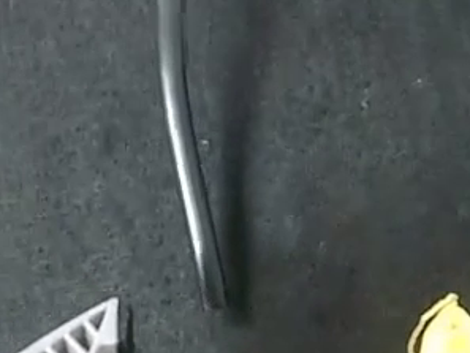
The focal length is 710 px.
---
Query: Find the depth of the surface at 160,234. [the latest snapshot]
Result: I'd estimate 156 millimeters.
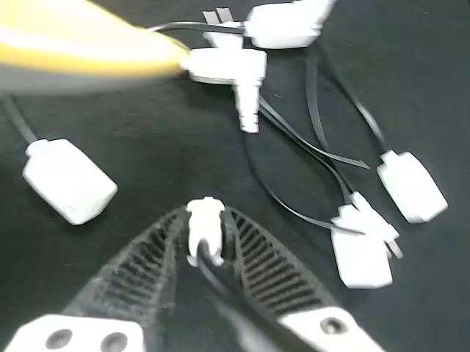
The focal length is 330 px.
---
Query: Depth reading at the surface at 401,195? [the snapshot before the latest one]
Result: Maybe 146 millimeters.
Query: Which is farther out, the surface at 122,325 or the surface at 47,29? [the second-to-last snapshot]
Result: The surface at 47,29 is further away.
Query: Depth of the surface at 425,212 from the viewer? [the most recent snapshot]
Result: Maybe 266 millimeters.
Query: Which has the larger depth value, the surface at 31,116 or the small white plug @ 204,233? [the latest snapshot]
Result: The surface at 31,116, it's more distant.
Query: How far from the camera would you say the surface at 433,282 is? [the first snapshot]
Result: Maybe 141 millimeters.
